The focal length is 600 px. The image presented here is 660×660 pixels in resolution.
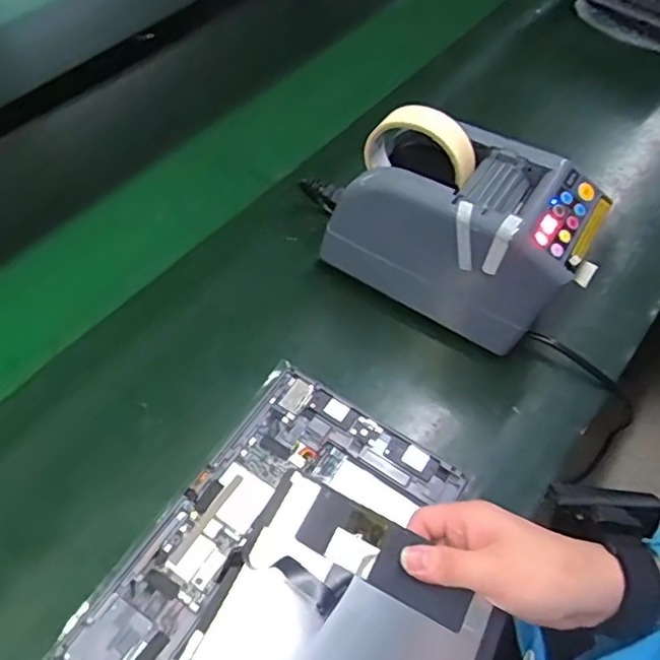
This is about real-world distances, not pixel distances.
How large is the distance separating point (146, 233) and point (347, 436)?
0.327m

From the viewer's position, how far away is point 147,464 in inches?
18.62

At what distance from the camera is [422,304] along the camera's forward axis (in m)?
0.532

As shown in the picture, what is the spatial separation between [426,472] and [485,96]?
67.5 centimetres

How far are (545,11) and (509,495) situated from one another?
0.756 m

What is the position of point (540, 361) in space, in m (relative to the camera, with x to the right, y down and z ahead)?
(0.191, 0.029, 0.542)

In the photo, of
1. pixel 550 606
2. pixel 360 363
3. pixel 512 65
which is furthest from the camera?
pixel 512 65

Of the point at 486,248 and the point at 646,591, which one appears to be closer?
the point at 646,591

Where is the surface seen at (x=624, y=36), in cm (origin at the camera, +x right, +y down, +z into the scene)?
(41.0, -40.9, 83.2)

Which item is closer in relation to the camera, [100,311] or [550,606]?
[550,606]

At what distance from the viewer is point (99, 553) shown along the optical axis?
1.453ft

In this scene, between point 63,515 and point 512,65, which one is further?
point 512,65

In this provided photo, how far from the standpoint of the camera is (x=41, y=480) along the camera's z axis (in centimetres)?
45.9

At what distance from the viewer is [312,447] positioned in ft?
1.506

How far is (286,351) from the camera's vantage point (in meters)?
0.533

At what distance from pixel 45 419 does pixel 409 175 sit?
1.147 feet

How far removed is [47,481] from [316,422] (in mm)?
211

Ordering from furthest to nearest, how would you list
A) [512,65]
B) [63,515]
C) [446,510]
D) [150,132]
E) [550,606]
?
[150,132], [512,65], [63,515], [446,510], [550,606]

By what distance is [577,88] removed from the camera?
0.866 metres

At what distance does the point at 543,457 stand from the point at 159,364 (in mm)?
331

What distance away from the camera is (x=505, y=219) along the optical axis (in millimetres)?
439

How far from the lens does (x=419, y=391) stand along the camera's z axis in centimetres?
51.7

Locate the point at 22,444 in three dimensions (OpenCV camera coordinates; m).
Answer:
(-0.241, 0.090, 0.469)
